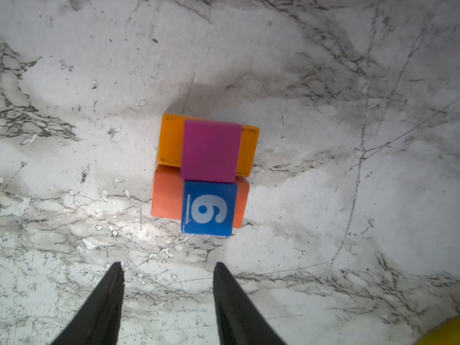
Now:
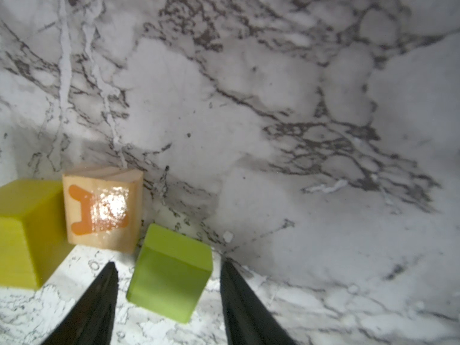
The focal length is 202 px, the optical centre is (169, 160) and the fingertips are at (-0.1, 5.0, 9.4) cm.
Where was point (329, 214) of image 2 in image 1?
[38, 153]
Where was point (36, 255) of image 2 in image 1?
out of view
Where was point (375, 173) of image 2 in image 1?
[45, 127]
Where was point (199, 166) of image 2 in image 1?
out of view
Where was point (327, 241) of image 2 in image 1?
[45, 168]
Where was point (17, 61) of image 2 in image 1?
out of view
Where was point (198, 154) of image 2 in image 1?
out of view
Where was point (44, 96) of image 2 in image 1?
out of view
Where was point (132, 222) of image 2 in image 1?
out of view
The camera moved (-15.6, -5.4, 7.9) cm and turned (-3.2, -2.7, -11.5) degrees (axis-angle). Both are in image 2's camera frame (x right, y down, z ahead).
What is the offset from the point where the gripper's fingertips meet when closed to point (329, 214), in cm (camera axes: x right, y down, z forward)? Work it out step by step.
Match in image 1: (38, 153)
Lens distortion: small
Corrected for the turn = (38, 153) rotated by (3.2, 2.7, 11.5) degrees = (55, 118)
Parallax in x = 55 - 329 = -274 px
Pixels from centre = 55 - 169 = -114 px
Depth = (focal length × move right - pixels from centre × move ahead) / parallax = (202 × (-15.6) - (-114) × 7.9) / (-274) = (-3151.2 - (-900.6)) / (-274) = -2250.6 / (-274) = 8.2 cm
Right of the camera = (x - centre x) × depth / focal length = (329 - 169) × 8.2 / 202 = 6.5 cm
Down from the camera = (y - centre y) × depth / focal length = (214 - 160) × 8.2 / 202 = 2.2 cm
From the fingertips = (right, down, depth) - fingertips = (6.5, 2.2, 8.2) - (-0.1, 5.0, 9.4) = (6.6, -2.8, -1.2) cm
Between the fingers? no
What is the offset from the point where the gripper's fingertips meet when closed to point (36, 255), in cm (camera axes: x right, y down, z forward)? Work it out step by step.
Match in image 1: out of view, so can't triangulate
Depth ≈ 7.5 cm
Right of the camera ≈ -4.9 cm
Down from the camera ≈ 3.3 cm
From the fingertips = (right, down, depth) - fingertips = (-4.9, 3.3, 7.5) - (-0.1, 5.0, 9.4) = (-4.8, -1.7, -1.9) cm
Between the fingers? no
